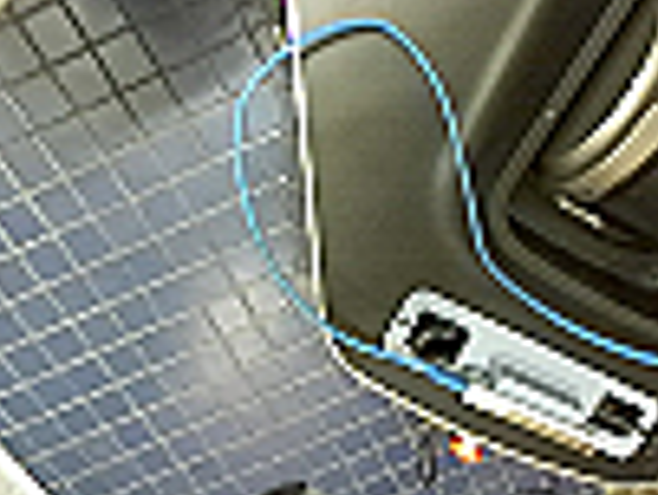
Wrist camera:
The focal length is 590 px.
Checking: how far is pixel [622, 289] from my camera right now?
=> Somewhere near 406 mm.
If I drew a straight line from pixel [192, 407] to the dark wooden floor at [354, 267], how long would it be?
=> There isn't a dark wooden floor in this view.
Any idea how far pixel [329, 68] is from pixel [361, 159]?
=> roughly 56 mm
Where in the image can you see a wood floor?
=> I can't tell, because I don't see any wood floor.
